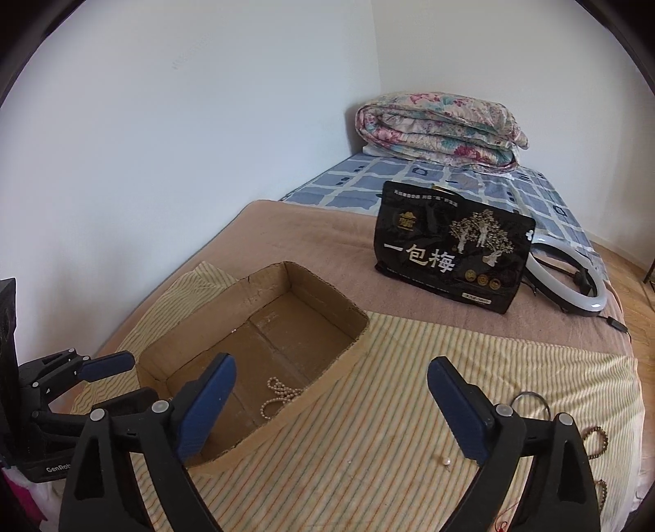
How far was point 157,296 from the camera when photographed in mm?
421

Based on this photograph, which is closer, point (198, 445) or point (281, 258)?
point (198, 445)

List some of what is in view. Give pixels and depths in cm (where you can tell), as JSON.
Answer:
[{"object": "dark bangle", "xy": [532, 403]}, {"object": "folded floral quilt", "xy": [438, 131], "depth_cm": 82.5}, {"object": "black snack bag", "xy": [450, 254], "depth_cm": 33.5}, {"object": "open cardboard box", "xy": [328, 360]}, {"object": "white ring light", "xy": [569, 282]}, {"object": "pearl necklace", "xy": [282, 397]}]

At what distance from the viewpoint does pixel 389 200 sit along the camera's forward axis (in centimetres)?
35.7

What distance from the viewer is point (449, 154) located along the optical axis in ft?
2.836

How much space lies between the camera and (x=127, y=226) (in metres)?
0.362

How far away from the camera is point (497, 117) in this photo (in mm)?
636

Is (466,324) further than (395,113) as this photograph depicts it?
No

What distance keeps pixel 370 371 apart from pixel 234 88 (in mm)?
667

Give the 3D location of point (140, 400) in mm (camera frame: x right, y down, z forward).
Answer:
(-129, 80, 124)

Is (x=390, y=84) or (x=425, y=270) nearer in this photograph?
(x=425, y=270)

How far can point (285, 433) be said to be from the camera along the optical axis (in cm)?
23.8

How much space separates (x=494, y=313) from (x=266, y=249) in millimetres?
436

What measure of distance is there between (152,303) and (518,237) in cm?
62.5

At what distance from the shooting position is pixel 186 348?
0.297 metres

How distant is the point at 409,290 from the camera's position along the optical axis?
1.248 ft

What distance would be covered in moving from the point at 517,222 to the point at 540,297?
0.178m

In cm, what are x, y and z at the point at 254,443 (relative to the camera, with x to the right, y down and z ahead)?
(-7.2, 15.6, 20.5)
